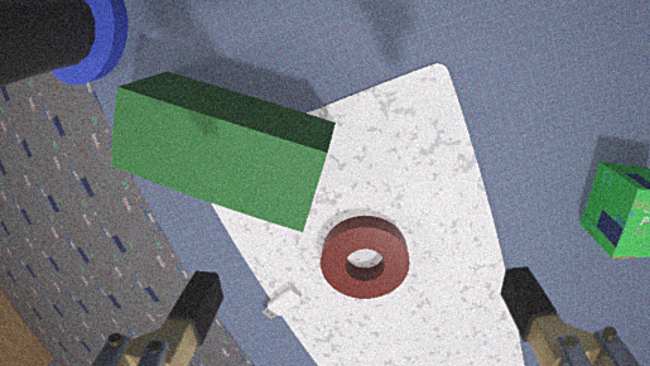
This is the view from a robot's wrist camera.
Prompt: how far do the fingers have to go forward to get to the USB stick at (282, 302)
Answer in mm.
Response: Roughly 152 mm.

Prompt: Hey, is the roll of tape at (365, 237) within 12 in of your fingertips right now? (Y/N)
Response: Y.

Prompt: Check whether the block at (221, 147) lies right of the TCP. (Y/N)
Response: N.

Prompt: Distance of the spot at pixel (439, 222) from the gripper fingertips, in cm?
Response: Roughly 18.0 cm.

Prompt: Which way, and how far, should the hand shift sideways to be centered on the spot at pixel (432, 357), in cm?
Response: 7.7 cm right.

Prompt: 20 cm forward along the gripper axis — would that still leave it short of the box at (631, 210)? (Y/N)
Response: N.

